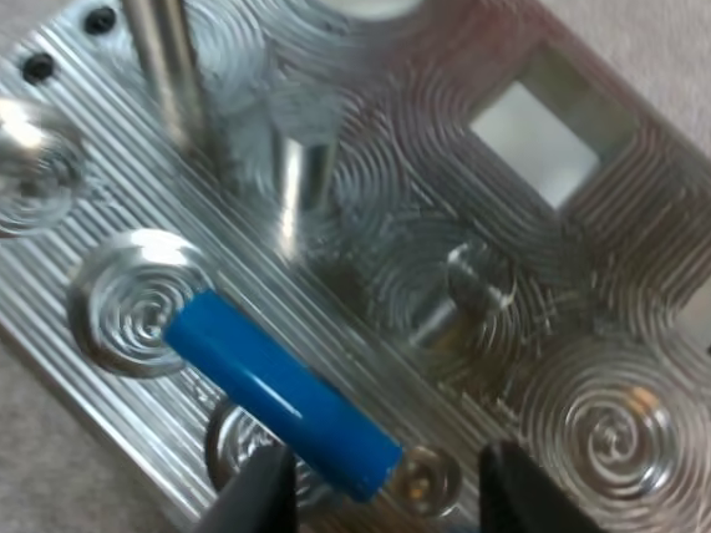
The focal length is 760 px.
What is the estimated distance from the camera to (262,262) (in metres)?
0.209

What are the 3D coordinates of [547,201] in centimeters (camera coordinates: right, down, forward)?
(5.7, -1.9, 22.5)

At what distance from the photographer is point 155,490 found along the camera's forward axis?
0.630 feet

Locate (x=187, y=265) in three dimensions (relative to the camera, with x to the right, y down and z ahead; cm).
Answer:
(-4.6, 0.0, 20.6)

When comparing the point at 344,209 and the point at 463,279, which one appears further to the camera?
the point at 344,209

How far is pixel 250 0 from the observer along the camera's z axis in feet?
0.748

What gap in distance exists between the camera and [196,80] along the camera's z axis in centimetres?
21.9

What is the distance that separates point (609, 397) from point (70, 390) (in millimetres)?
145

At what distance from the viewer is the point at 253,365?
0.185 metres

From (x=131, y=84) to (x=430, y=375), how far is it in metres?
0.117

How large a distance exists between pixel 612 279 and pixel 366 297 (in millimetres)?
72

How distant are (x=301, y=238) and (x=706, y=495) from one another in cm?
13.1

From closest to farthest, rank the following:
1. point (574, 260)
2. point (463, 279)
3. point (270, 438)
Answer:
point (463, 279)
point (270, 438)
point (574, 260)

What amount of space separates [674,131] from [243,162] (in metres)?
0.133

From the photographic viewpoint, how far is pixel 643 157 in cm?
23.4

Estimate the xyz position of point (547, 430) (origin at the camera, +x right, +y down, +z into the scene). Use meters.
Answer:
(0.052, 0.045, 0.207)

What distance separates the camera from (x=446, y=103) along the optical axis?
0.228 meters

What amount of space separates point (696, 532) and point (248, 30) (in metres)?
0.188

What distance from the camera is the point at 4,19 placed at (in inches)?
10.93

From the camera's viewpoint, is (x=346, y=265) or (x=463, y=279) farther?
(x=346, y=265)

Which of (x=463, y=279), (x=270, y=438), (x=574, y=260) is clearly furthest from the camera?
(x=574, y=260)

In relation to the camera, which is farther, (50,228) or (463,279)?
(50,228)

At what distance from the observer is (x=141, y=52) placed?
0.209 meters
